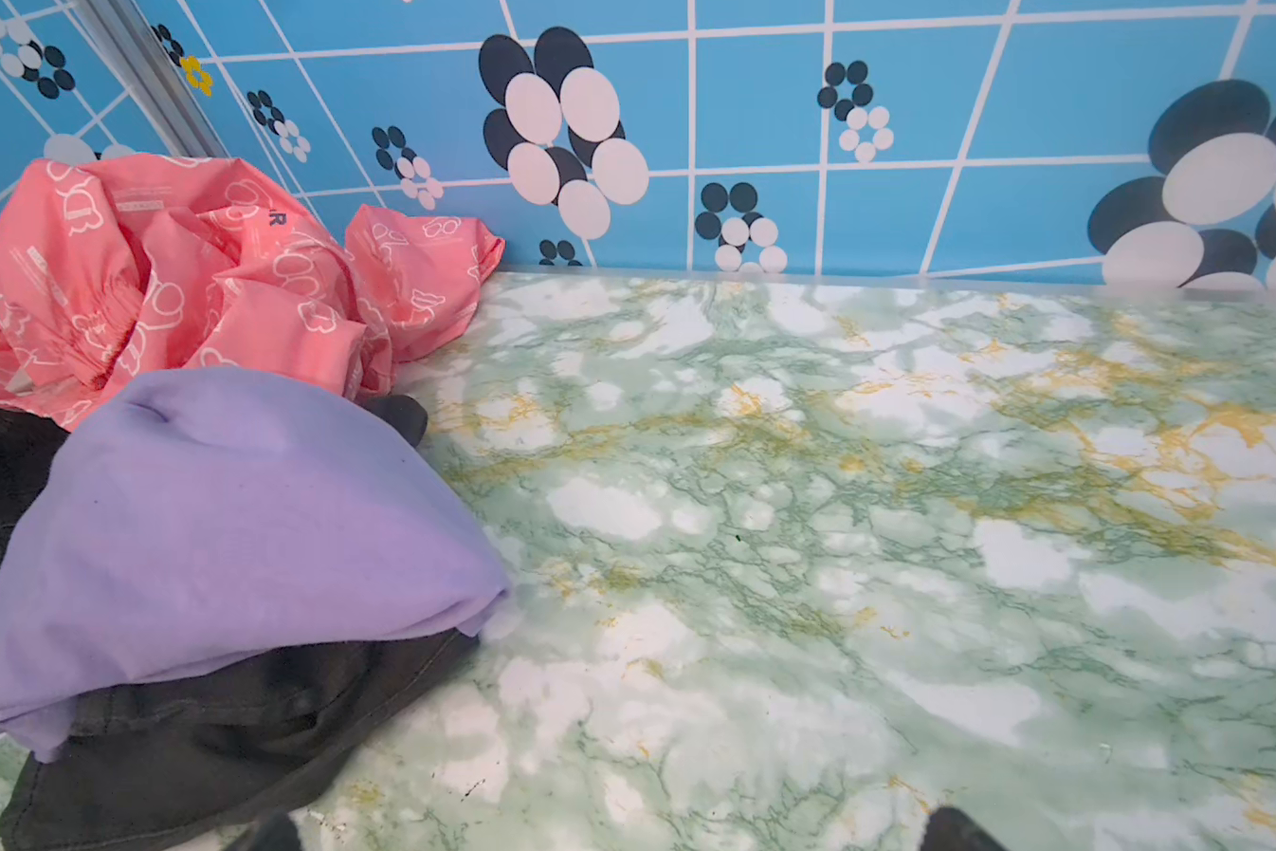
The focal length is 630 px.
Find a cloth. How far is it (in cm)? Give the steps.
Pixel: (237, 522)
Opposite edges: (147, 375), (231, 662)
Apparent size = √((231 - 147)² + (662 - 375)²) = 299 px
Physical size ≈ 14.7 cm
Distance = focal length × physical size / apparent size = 630 × 14.7 / 299 = 31.0 cm
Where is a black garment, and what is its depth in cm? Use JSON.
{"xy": [225, 747], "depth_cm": 32.9}
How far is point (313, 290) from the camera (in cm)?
43.8
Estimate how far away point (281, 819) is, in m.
0.088
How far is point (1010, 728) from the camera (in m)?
0.292
